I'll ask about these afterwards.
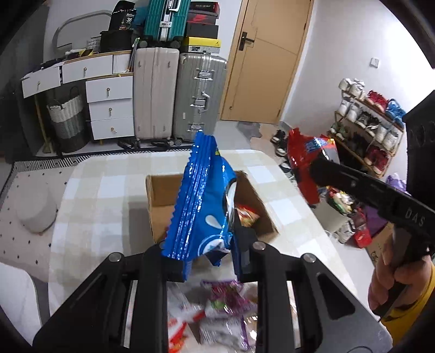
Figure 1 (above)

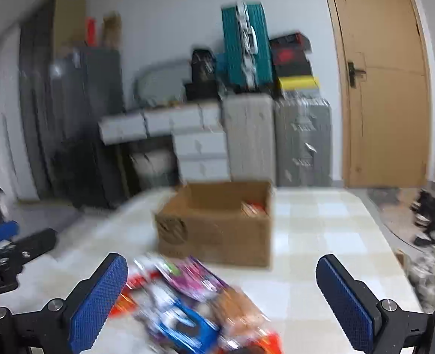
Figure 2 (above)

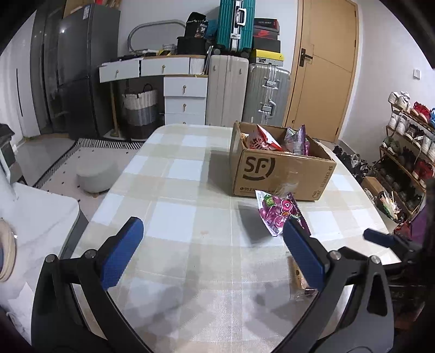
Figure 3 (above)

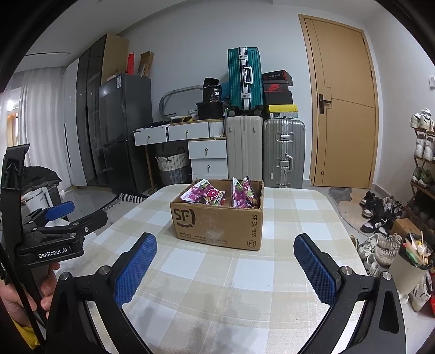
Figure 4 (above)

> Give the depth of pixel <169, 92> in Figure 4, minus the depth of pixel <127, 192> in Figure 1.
1.31 m.
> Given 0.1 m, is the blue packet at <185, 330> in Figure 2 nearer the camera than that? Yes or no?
No.
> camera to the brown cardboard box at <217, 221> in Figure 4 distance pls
Roughly 0.32 m.
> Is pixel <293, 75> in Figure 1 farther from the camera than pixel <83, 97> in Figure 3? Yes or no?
Yes.
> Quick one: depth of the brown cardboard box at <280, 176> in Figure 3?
Roughly 0.29 m.
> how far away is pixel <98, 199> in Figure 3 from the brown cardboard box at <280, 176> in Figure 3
Roughly 0.99 m.
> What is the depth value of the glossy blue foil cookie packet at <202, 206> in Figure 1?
Roughly 0.08 m.
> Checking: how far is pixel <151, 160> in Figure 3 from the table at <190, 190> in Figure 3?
Roughly 0.15 m.
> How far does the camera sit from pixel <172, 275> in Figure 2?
Roughly 0.28 m.
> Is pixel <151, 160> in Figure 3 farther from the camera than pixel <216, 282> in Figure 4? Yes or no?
Yes.
